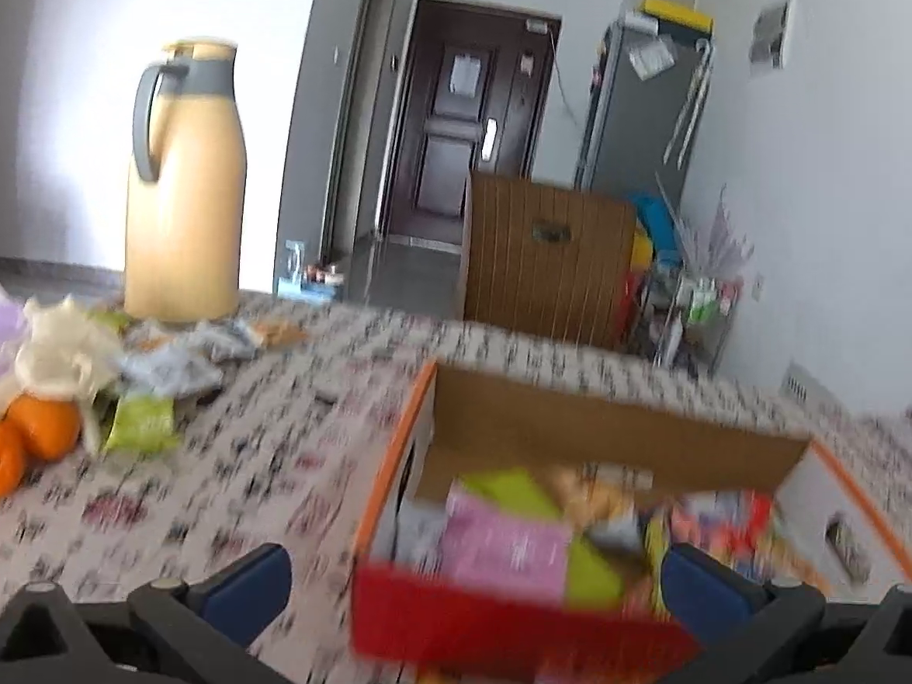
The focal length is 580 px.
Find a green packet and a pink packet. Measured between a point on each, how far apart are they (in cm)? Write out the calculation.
Green packet: pixel (143, 426), depth: about 36.4 cm
Pink packet: pixel (501, 553), depth: about 28.5 cm
Gap in the image plane: about 25.6 cm
Depth gap = 36.4 - 28.5 = 7.9 cm
Distance = sqrt(gap in the image plane^2 + depth gap^2) = sqrt(25.6^2 + 7.9^2) = 26.8 cm
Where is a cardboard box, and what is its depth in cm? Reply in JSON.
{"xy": [466, 423], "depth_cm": 45.1}
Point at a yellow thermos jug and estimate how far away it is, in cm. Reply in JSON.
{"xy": [186, 174], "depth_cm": 50.6}
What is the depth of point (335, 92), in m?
2.913
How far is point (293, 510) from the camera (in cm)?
35.3
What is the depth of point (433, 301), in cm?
332.9
